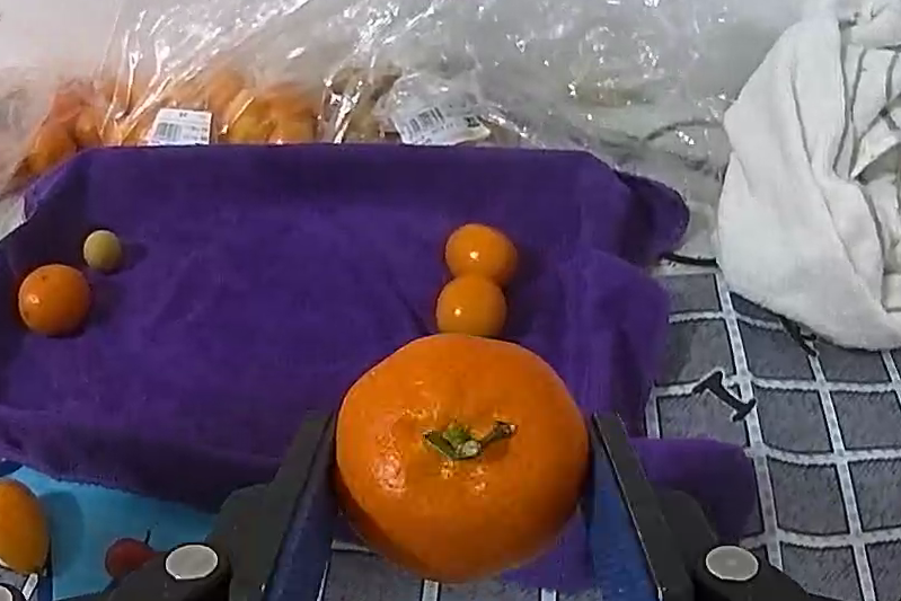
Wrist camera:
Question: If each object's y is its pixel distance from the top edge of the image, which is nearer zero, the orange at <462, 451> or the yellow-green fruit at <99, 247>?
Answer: the yellow-green fruit

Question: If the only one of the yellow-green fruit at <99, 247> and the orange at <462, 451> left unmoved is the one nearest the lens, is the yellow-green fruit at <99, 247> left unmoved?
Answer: no

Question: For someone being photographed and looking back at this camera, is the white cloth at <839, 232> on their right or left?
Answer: left

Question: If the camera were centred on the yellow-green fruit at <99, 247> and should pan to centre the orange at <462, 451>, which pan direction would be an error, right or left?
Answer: left

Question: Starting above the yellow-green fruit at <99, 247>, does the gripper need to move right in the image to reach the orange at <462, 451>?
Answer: yes

